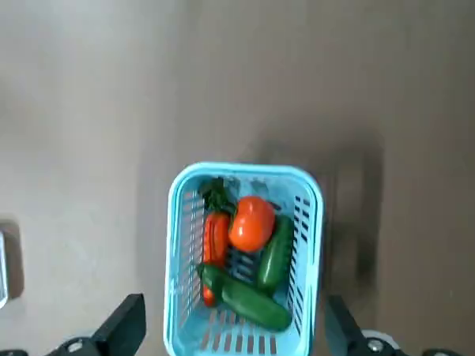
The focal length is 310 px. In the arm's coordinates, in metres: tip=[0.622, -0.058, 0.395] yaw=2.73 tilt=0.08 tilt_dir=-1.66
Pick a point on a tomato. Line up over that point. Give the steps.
Tomato: at (250, 224)
Spot straight below the gripper: (254, 218)
Gap right in the picture ≈ -0.006 m
Gap up in the picture ≈ -0.009 m
Picture right, in the arm's axes = (cos(yaw), sin(yaw)) = (cos(2.73), sin(2.73)) = (-0.916, 0.400)
Picture up, in the arm's axes = (-sin(yaw), cos(yaw)) = (-0.400, -0.916)
Move = gap right * picture right + gap up * picture up = -0.006 * (-0.916, 0.400) + (-0.009) * (-0.400, -0.916) = (0.009, 0.006) m
Target = tip + move = (0.622, -0.058) + (0.009, 0.006) = (0.631, -0.052) m
Length of the move = sqrt(0.009^2 + 0.006^2) = 0.011 m
Lined up before moving (within 0.02 m)? 0.011 < 0.02, so yes
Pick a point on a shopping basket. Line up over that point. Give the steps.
Shopping basket: at (184, 316)
Spot straight below the gripper: (254, 218)
Gap right in the picture ≈ -0.103 m
Gap up in the picture ≈ -0.141 m
Picture right, in the arm's axes = (cos(yaw), sin(yaw)) = (cos(2.73), sin(2.73)) = (-0.916, 0.400)
Picture up, in the arm's axes = (-sin(yaw), cos(yaw)) = (-0.400, -0.916)
Move = gap right * picture right + gap up * picture up = -0.103 * (-0.916, 0.400) + (-0.141) * (-0.400, -0.916) = (0.151, 0.088) m
Target = tip + move = (0.622, -0.058) + (0.151, 0.088) = (0.773, 0.030) m
Length of the move = sqrt(0.151^2 + 0.088^2) = 0.175 m
Lined up before moving (within 0.02 m)? 0.175 >= 0.02, so no
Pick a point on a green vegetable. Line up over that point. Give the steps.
Green vegetable: at (254, 302)
Spot straight below the gripper: (254, 218)
Gap right in the picture ≈ 0.000 m
Gap up in the picture ≈ -0.132 m
Picture right, in the arm's axes = (cos(yaw), sin(yaw)) = (cos(2.73), sin(2.73)) = (-0.916, 0.400)
Picture up, in the arm's axes = (-sin(yaw), cos(yaw)) = (-0.400, -0.916)
Move = gap right * picture right + gap up * picture up = 0.000 * (-0.916, 0.400) + (-0.132) * (-0.400, -0.916) = (0.053, 0.121) m
Target = tip + move = (0.622, -0.058) + (0.053, 0.121) = (0.675, 0.063) m
Length of the move = sqrt(0.053^2 + 0.121^2) = 0.132 m
Lined up before moving (within 0.02 m)? 0.132 >= 0.02, so no
